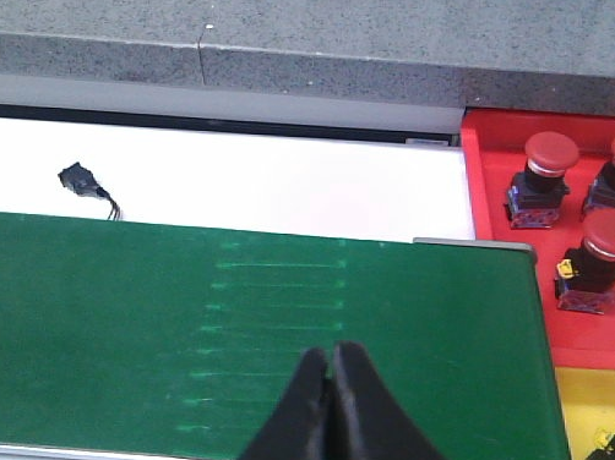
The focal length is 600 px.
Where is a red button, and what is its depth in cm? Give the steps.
Position in the image: (614, 233)
Edges: (613, 209), (613, 261)
Apparent size = 261 - 209 = 52 px
Actual size ≈ 3.6 cm
Distance = focal length · actual size / apparent size = 600 · 3.6 / 52 = 41.5 cm
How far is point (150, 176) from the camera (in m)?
0.517
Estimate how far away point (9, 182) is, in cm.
50.7
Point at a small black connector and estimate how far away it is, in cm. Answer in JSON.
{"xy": [77, 178], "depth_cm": 49.7}
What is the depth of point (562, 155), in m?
0.435
